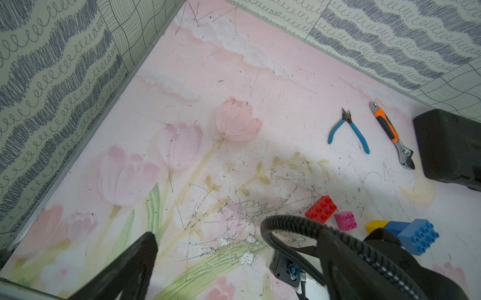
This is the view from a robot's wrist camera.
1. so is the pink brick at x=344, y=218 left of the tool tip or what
No.
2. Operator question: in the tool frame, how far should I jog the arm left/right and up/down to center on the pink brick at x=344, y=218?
22.8 cm to the right, then 20.0 cm down.
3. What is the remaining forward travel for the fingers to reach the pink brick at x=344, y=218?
19.0 cm.
